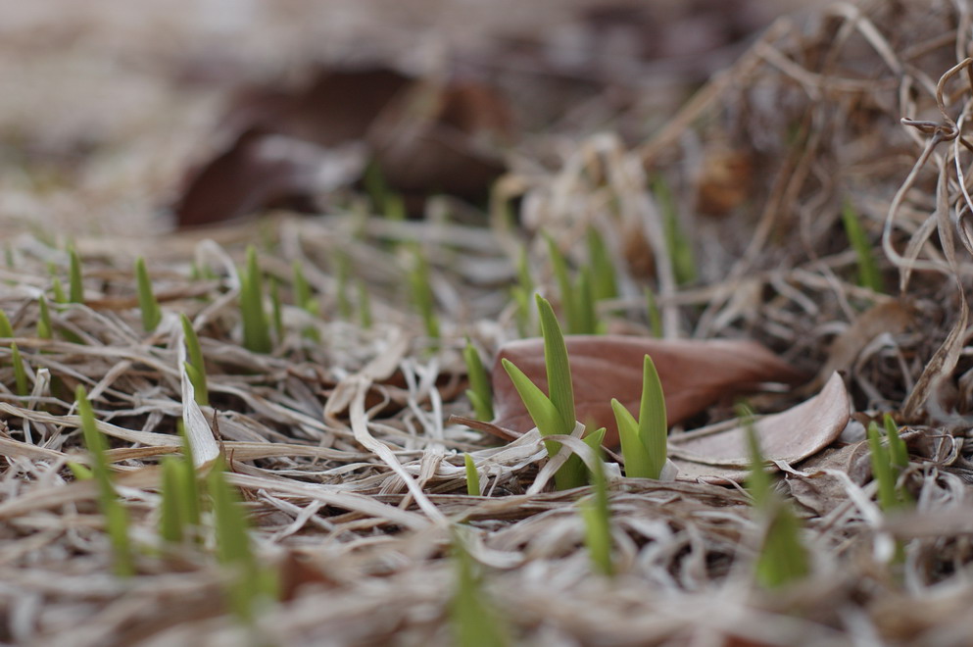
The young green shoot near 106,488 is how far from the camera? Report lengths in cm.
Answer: About 21.5 centimeters
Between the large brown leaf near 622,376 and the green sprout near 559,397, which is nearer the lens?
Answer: The green sprout
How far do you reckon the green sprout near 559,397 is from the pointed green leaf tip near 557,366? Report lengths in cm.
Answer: About 0.8 centimeters
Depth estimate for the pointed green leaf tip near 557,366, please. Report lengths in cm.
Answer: About 25.4 centimeters
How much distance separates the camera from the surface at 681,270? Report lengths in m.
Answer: About 0.430 meters
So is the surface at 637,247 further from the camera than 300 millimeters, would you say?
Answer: Yes
